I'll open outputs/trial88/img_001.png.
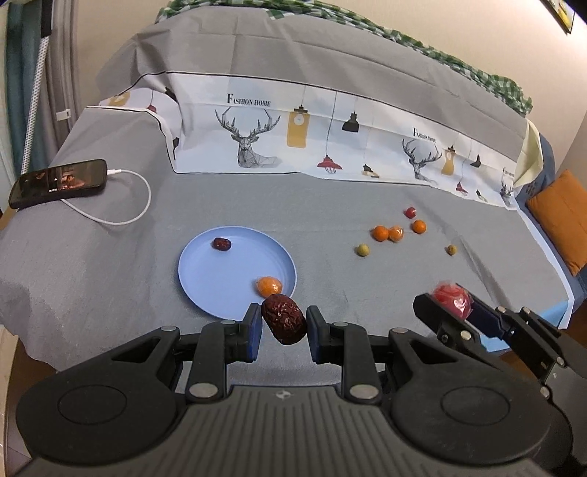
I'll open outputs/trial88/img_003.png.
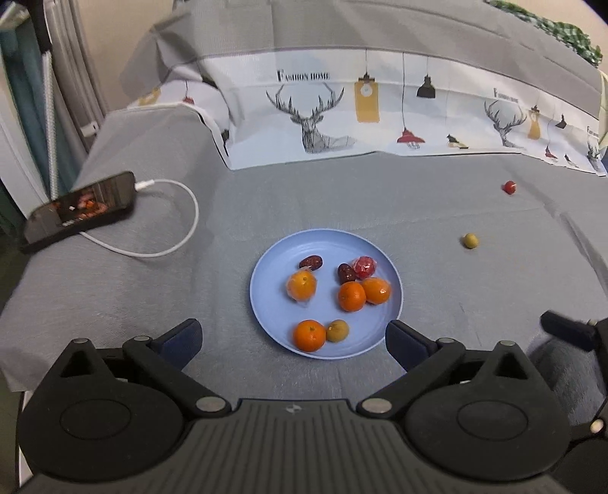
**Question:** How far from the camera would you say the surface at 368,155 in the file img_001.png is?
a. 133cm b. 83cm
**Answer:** b

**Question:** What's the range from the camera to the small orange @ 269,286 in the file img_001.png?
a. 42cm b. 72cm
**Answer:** a

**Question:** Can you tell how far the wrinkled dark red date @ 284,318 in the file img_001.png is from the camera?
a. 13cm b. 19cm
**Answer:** a

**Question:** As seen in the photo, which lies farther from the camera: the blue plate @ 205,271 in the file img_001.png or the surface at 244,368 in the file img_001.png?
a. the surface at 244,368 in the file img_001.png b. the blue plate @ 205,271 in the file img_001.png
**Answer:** b

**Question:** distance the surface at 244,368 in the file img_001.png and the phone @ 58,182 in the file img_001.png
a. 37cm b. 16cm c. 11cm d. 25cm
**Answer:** a

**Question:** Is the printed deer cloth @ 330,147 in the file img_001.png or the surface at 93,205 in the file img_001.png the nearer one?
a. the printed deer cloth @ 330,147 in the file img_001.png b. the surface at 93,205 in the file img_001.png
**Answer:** b

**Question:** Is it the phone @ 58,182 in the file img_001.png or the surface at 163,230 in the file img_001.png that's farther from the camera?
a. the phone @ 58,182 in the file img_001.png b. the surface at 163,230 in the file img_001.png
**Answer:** b

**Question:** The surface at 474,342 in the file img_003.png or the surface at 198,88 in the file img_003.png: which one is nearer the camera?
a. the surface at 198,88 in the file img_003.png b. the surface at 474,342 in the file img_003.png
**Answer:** b

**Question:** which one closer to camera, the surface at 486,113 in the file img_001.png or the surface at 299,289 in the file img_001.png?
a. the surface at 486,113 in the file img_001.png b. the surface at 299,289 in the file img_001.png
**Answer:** b

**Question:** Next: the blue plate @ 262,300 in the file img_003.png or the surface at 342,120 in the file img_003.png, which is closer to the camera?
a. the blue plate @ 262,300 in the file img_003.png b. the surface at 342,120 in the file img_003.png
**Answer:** a

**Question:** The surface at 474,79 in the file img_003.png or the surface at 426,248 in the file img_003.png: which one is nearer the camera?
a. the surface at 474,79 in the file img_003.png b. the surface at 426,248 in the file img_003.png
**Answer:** b

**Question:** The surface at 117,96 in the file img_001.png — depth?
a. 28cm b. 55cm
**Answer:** b

